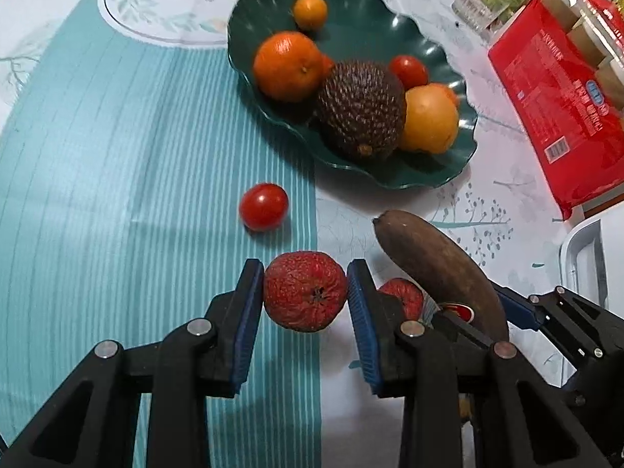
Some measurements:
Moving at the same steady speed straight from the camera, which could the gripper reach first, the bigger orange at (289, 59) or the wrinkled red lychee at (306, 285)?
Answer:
the wrinkled red lychee
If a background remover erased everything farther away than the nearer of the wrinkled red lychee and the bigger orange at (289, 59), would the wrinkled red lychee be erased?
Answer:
no
